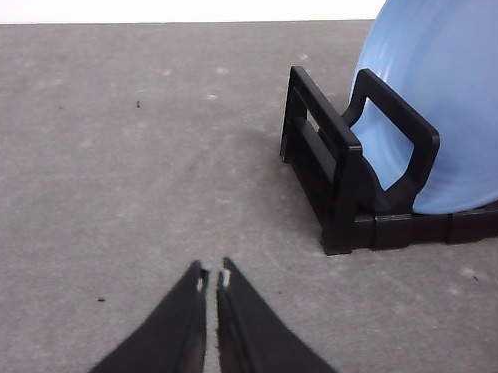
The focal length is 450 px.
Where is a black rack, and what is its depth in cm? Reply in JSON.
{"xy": [362, 215], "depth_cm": 28.5}
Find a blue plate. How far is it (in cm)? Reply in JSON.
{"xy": [442, 44], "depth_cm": 33.3}
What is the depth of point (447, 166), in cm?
29.8
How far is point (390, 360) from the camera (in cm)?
22.6
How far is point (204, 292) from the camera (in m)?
0.103
